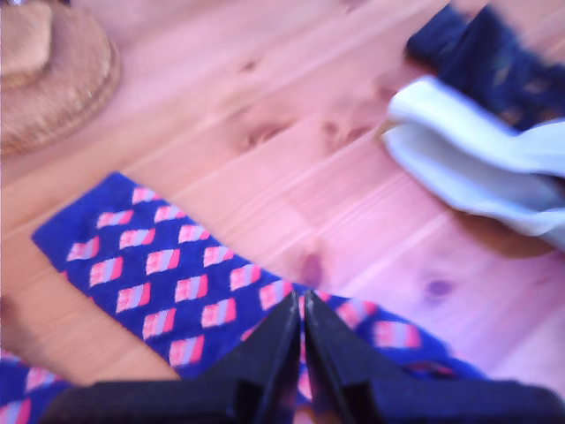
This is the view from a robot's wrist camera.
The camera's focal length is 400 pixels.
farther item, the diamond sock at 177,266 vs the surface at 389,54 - the surface at 389,54
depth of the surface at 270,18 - 0.386 m
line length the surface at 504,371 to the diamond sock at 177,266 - 0.195 m
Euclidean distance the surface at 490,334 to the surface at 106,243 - 0.237 m
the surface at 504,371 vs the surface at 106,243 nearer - the surface at 504,371
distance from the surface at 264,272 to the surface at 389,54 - 0.230 m
